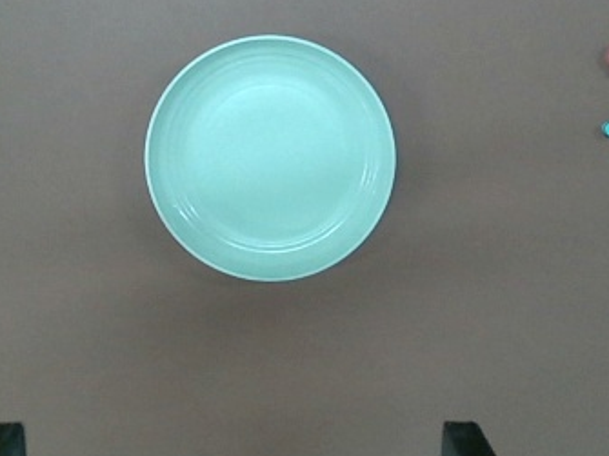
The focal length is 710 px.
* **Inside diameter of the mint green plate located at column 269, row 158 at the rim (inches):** 7.3 inches
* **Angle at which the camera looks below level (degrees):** 75 degrees
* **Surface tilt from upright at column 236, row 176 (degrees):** 89 degrees
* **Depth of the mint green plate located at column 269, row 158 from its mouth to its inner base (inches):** 0.8 inches
